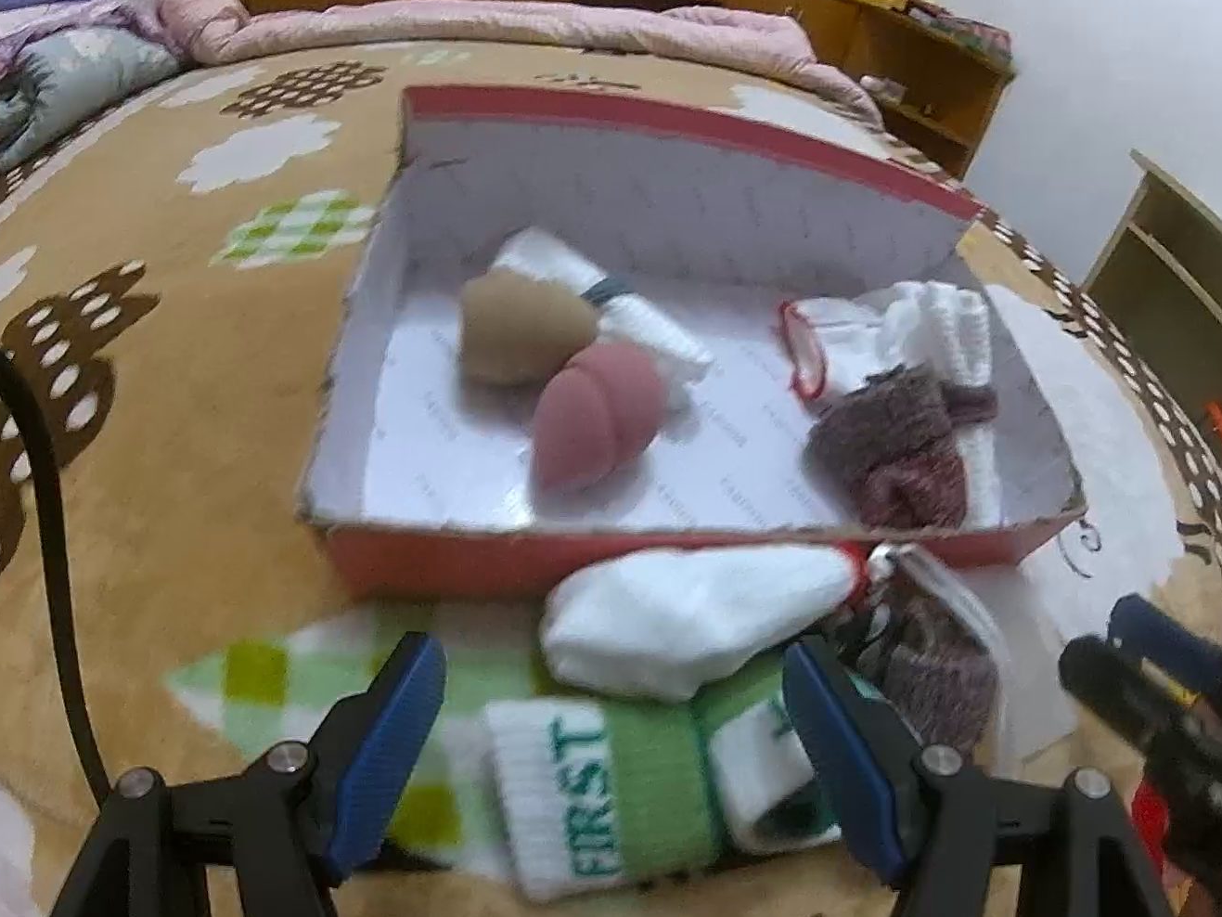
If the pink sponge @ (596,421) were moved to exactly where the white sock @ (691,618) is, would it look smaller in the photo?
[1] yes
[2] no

2

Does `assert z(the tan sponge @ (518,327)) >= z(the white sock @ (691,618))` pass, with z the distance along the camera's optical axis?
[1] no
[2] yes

2

